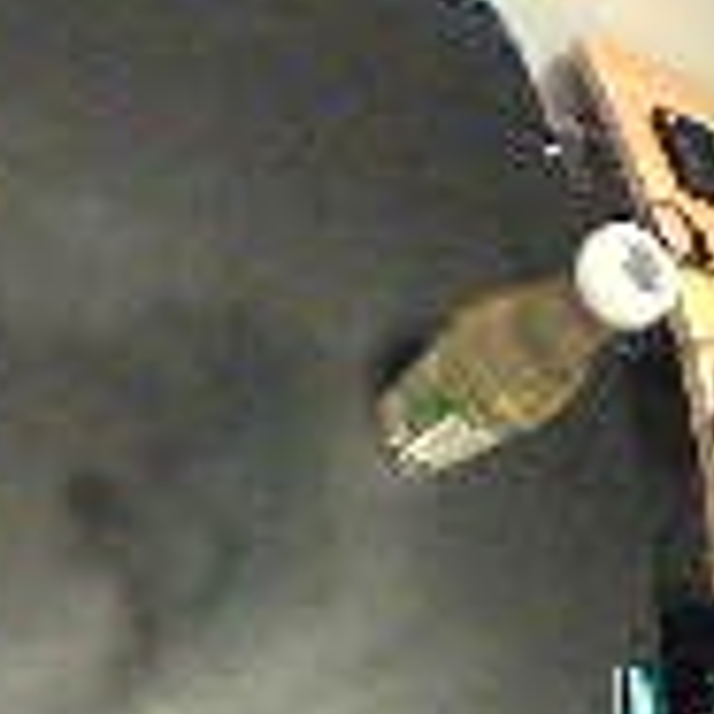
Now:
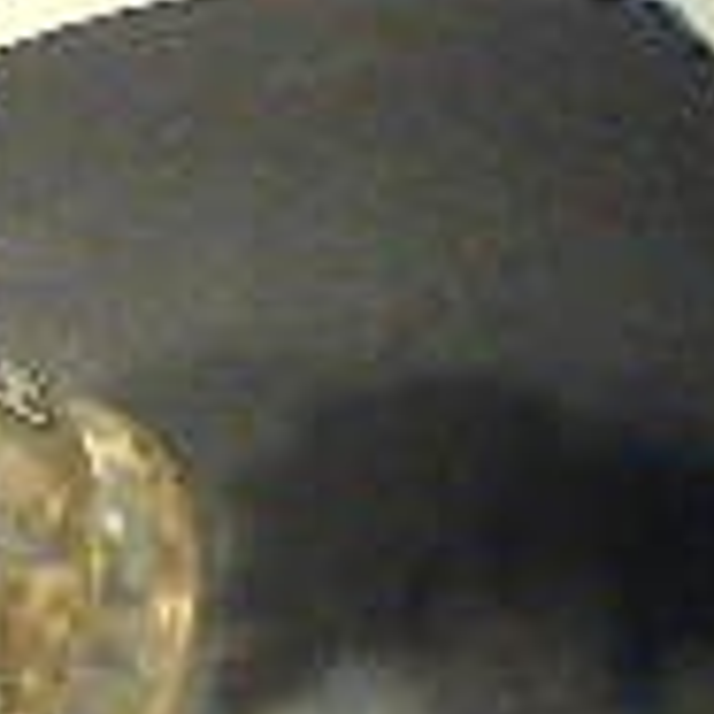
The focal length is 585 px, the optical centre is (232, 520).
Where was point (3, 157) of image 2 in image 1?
out of view
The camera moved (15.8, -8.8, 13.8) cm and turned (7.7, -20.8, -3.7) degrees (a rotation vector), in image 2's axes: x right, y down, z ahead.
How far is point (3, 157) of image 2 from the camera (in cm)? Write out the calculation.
Match in image 1: out of view, so can't triangulate
Depth by eye ~ 42.8 cm
